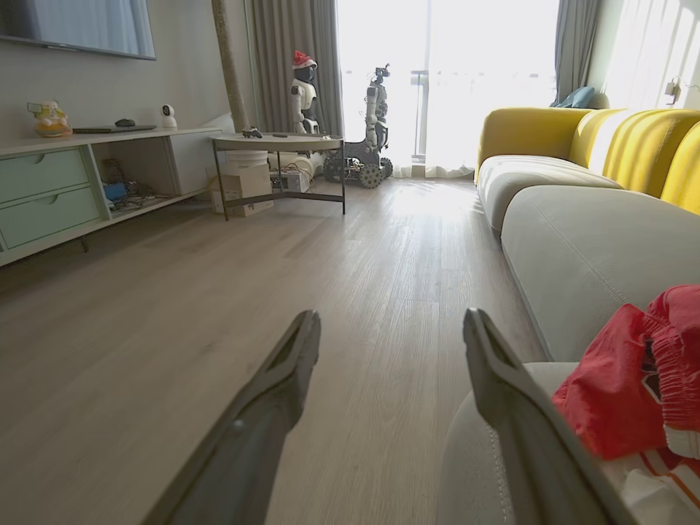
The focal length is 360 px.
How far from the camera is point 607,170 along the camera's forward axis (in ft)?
5.843

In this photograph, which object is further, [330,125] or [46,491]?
[330,125]

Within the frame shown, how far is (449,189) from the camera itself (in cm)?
315.7

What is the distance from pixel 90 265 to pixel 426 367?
1.554 meters

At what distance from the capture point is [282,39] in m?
3.613

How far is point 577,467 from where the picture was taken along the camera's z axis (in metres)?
0.059

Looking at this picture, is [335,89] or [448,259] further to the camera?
[335,89]

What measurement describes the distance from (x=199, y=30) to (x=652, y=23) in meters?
3.218

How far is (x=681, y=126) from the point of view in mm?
1312

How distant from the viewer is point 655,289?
1.849ft

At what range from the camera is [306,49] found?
11.777 feet

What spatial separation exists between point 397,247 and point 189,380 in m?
1.129

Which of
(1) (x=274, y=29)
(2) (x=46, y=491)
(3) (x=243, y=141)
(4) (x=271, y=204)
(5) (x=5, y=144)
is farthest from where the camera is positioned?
(1) (x=274, y=29)

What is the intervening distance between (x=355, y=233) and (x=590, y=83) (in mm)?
2819

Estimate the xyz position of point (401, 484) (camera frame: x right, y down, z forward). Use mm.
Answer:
(94, 405, 649)

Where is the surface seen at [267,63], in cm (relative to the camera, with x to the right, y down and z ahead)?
(-81.5, -199.8, 369.4)

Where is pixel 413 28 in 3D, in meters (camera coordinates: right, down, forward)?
(0.635, -2.334, 3.525)

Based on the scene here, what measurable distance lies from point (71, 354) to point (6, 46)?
1428 millimetres

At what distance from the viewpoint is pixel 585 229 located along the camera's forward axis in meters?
0.864

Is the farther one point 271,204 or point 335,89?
point 335,89

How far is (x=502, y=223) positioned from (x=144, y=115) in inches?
87.25

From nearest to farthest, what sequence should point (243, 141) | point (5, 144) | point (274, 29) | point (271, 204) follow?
1. point (5, 144)
2. point (243, 141)
3. point (271, 204)
4. point (274, 29)

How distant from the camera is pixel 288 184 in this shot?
9.353ft
